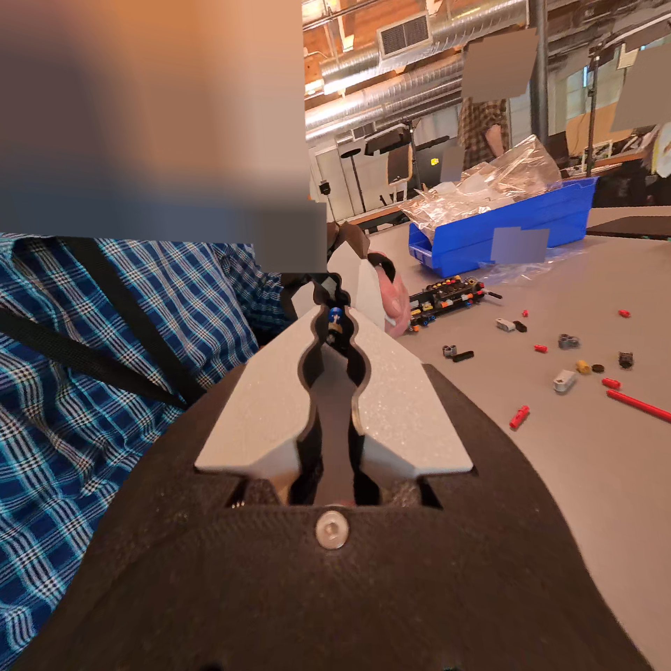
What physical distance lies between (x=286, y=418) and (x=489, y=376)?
0.814 ft

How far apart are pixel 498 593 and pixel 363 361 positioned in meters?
0.064

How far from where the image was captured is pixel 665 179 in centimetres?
172.4

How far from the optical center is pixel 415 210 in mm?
637

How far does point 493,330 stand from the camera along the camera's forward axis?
0.334 m

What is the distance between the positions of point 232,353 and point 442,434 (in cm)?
26.5

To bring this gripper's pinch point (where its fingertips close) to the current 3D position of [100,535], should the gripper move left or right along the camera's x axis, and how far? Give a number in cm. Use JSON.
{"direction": "left", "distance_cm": 4.4}

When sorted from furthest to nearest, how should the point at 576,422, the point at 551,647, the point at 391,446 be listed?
the point at 576,422
the point at 391,446
the point at 551,647

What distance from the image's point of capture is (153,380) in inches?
8.35

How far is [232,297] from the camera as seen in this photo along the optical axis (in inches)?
12.94

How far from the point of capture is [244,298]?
421 millimetres

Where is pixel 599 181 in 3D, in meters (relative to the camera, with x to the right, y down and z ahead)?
(1.741, -1.011, 1.854)

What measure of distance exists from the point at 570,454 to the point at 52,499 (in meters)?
0.310

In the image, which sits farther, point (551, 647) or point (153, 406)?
point (153, 406)

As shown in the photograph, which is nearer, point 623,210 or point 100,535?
point 100,535

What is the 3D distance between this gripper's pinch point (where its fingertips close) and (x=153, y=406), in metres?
0.162

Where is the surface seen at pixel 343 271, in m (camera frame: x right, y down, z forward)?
(0.005, -0.045, 0.198)

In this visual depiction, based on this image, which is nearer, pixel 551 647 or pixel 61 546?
pixel 551 647

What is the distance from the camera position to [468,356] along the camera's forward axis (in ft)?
0.982

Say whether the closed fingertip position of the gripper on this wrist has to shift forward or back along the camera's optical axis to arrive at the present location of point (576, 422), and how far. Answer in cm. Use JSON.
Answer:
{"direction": "forward", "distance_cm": 4.4}

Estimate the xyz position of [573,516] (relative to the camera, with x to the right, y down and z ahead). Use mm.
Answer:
(125, 95, 148)

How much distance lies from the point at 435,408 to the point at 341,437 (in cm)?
18.8

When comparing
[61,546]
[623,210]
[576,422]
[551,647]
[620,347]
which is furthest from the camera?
[623,210]

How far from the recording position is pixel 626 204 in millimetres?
1935

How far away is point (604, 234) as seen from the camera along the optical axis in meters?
0.531

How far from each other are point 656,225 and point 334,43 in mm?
5098

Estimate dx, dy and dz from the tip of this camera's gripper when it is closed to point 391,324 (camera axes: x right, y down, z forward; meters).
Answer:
(0.051, 0.004, 0.105)
